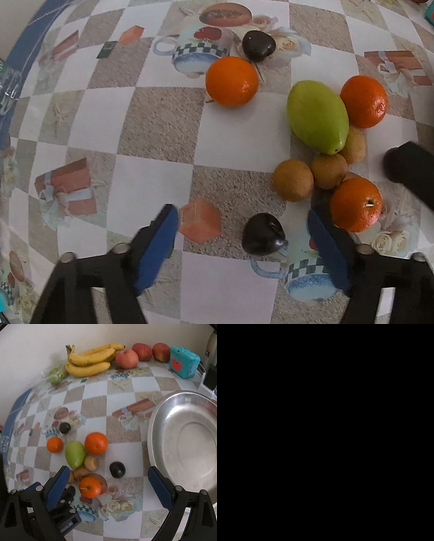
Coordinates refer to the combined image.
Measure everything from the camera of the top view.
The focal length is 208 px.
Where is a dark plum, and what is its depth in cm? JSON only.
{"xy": [264, 235], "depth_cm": 11.0}
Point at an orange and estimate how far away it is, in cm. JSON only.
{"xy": [355, 203], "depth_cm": 10.6}
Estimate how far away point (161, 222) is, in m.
0.086
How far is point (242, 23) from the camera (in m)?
0.173
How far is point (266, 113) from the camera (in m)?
0.150
